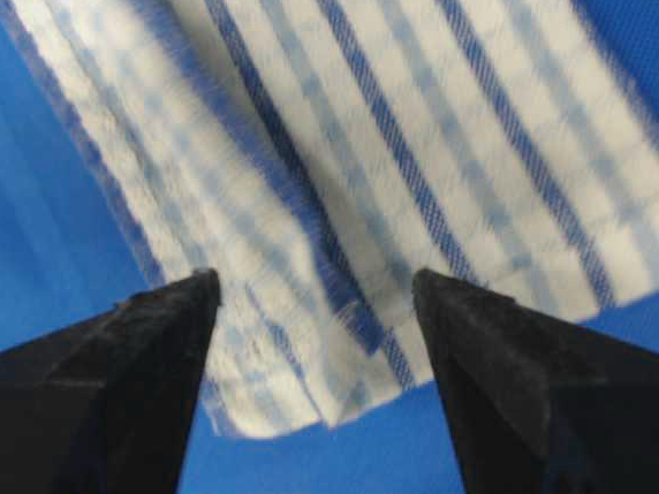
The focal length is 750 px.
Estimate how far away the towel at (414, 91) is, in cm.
20.1
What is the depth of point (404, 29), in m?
0.194
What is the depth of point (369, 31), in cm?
19.6
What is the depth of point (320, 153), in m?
0.202
